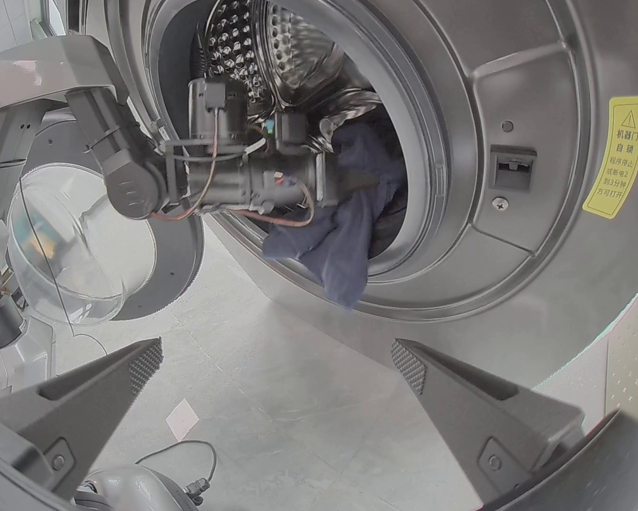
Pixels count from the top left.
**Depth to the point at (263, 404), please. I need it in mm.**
529 millimeters.

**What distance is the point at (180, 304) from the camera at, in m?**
0.850 meters.

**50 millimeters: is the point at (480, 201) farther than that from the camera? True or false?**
True.

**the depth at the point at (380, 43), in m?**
0.086 meters.

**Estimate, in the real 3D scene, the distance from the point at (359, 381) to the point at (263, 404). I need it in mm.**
222 millimeters.

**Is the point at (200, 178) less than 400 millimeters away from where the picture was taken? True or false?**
True.

